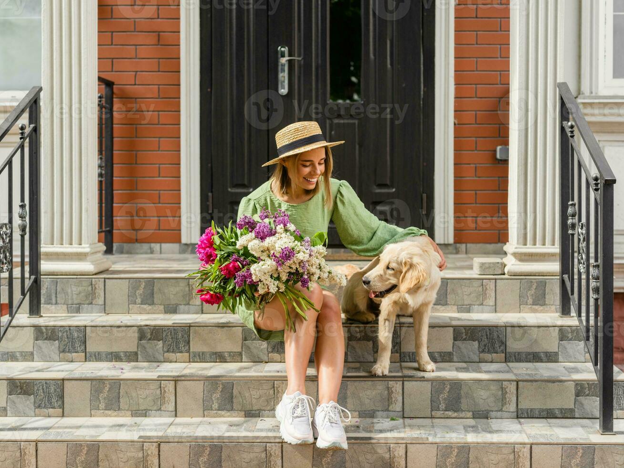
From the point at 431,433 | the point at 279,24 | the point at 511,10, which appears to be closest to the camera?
the point at 431,433

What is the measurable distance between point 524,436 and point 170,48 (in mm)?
3476

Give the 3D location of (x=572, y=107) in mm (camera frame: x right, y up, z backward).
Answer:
(1268, 617, -3417)

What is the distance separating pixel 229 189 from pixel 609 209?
2.70m

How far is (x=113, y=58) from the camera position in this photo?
191 inches

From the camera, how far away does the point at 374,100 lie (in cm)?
480

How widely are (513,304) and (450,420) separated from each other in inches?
33.6

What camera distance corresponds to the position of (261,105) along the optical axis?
4.81 m

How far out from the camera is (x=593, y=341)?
3019mm

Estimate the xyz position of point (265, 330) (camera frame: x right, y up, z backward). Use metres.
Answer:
(-0.20, -0.41, -2.98)

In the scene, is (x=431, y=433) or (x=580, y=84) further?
(x=580, y=84)

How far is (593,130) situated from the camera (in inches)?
166

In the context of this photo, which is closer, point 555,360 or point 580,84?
point 555,360

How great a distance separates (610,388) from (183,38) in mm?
3507

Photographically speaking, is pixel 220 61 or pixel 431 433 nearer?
pixel 431 433

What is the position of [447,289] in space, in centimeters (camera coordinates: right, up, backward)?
(70, -29, -363)

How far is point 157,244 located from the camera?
497 centimetres

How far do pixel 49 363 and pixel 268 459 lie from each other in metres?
1.27

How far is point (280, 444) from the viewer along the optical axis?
2742 millimetres

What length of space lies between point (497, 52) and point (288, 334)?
2.92 metres

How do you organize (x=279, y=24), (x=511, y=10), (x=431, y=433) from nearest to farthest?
1. (x=431, y=433)
2. (x=511, y=10)
3. (x=279, y=24)

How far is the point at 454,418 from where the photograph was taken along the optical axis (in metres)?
3.04

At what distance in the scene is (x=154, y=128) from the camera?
16.1 feet
